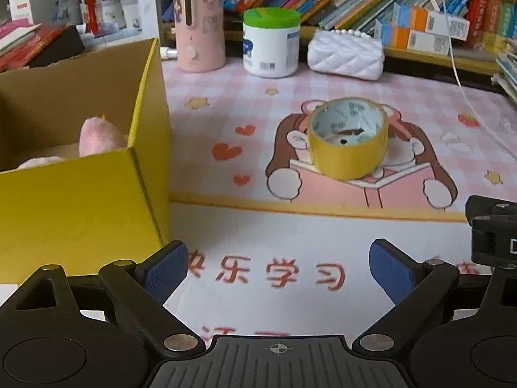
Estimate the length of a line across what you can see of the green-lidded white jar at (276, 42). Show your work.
Actual size ~ 9.1 cm
Edges: (242, 42), (299, 43)
Apparent size = sqrt((299 - 242)**2 + (43 - 42)**2) = 57 px
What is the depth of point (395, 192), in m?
0.328
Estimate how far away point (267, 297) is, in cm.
23.4
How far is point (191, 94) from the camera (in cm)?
48.1
